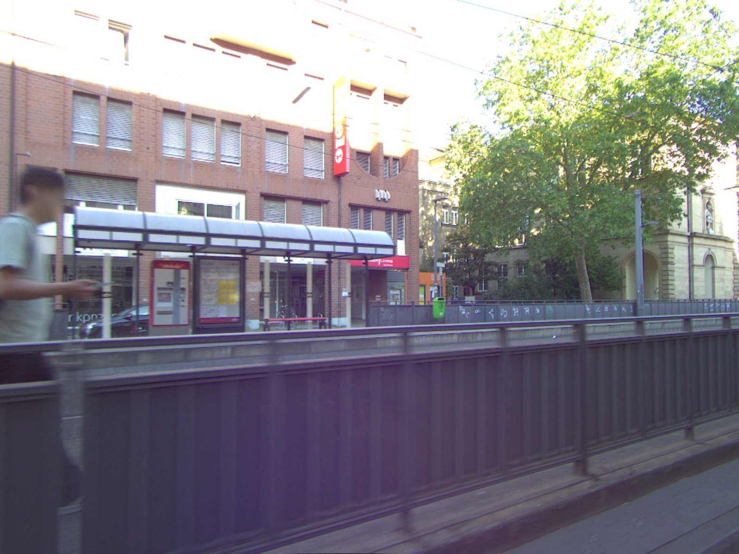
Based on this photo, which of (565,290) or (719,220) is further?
(719,220)

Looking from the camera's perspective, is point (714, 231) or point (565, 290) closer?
point (565, 290)

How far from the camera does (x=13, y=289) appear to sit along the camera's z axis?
1966 mm

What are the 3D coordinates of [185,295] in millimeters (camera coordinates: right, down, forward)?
(-4672, 447, 11280)

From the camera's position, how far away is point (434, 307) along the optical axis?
16.2 meters

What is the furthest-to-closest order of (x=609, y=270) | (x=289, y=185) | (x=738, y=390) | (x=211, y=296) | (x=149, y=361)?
(x=609, y=270), (x=289, y=185), (x=211, y=296), (x=149, y=361), (x=738, y=390)

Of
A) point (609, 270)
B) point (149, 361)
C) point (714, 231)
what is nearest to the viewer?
point (149, 361)

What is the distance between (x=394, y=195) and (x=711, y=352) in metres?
23.8

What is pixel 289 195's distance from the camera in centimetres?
2361

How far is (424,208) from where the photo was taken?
4881cm

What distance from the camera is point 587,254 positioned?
34.8m

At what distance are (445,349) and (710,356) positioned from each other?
773 centimetres

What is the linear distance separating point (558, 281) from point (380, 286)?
16.9 meters

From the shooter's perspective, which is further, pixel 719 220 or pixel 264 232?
pixel 719 220

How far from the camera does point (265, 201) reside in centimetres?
2308

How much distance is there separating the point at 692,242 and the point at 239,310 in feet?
134

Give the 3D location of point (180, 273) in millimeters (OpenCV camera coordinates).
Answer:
(-4788, -85, 11227)

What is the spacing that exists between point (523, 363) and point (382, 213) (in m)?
18.5

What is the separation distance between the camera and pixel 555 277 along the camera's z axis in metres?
38.7

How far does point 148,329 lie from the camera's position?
35.3 ft

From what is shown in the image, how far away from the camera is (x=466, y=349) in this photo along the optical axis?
11.6 m

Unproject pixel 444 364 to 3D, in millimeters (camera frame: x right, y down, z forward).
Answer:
(1474, 1685, 9151)

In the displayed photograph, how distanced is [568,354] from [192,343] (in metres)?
8.66
